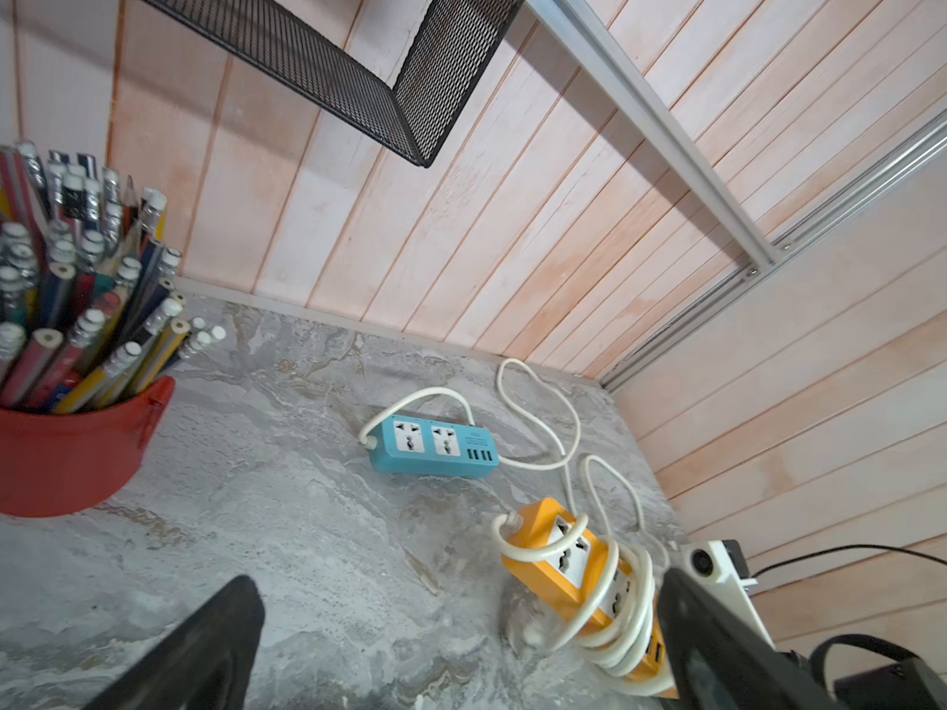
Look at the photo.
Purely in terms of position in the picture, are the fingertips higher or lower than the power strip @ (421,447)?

Lower

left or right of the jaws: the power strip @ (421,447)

Left

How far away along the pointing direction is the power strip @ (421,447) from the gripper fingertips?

27.6 cm

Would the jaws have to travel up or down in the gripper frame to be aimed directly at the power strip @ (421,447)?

Down

